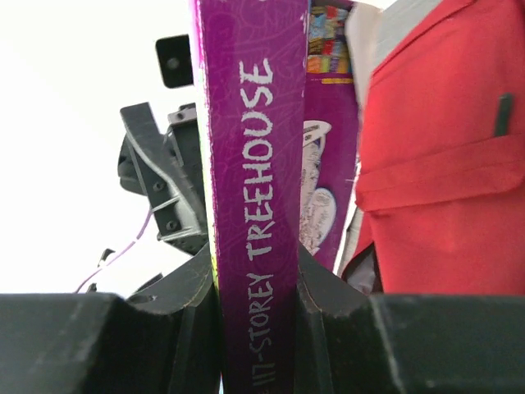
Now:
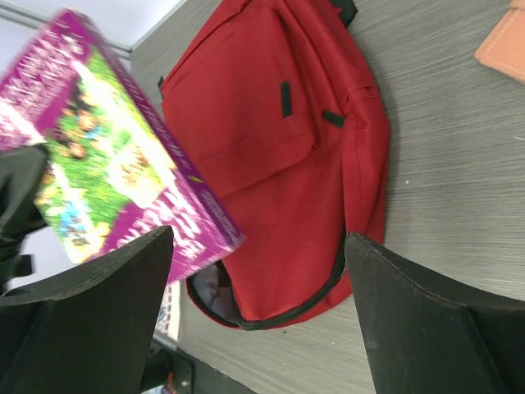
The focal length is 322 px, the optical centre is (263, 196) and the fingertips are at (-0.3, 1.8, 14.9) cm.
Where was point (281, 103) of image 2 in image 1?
[497, 119]
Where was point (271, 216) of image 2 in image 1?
[447, 244]
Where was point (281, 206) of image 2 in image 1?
[464, 237]
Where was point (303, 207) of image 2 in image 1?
[490, 246]
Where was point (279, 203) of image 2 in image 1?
[462, 233]
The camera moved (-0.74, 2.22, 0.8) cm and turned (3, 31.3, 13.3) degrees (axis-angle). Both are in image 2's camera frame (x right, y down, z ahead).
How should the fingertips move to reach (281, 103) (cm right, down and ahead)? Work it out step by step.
Match in image 1: (497, 119)
Lens distortion: small
Without the rotation = (497, 119) rotated by (-3, -31.3, -13.3) degrees = (273, 125)
Parallax in y = 125 − 103 = 22 px
Pixels from centre = 125 − 196 = -71 px
Depth = (focal length × move down − pixels from centre × move ahead) ÷ parallax = (322 × 2.22 − (-71) × 0.8) ÷ 22 = (714.84 − (-56.8)) ÷ 22 = 771.64 ÷ 22 = 35.1 cm
Right of the camera = (x − centre x) × depth ÷ focal length = (281 − 263) × 35.1 ÷ 322 = 2.0 cm
Down from the camera = (y − centre y) × depth ÷ focal length = (103 − 196) × 35.1 ÷ 322 = -10.1 cm
From the fingertips = (right, down, depth) − fingertips = (2.0, -10.1, 35.1) − (-0.3, 1.8, 14.9) = (2.3, -11.9, 20.2) cm
Between the fingers? no
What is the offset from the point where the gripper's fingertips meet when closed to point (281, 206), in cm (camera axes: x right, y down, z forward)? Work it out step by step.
Match in image 1: (464, 237)
Lens distortion: small
Without the rotation = (464, 237) rotated by (-3, -31.3, -13.3) degrees = (273, 225)
Parallax in y = 225 − 206 = 19 px
Pixels from centre = 225 − 196 = 29 px
Depth = (focal length × move down − pixels from centre × move ahead) ÷ parallax = (322 × 2.22 − 29 × 0.8) ÷ 19 = (714.84 − 23.2) ÷ 19 = 691.64 ÷ 19 = 36.4 cm
Right of the camera = (x − centre x) × depth ÷ focal length = (281 − 263) × 36.4 ÷ 322 = 2.0 cm
Down from the camera = (y − centre y) × depth ÷ focal length = (206 − 196) × 36.4 ÷ 322 = 1.1 cm
From the fingertips = (right, down, depth) − fingertips = (2.0, 1.1, 36.4) − (-0.3, 1.8, 14.9) = (2.3, -0.7, 21.5) cm
Between the fingers? no
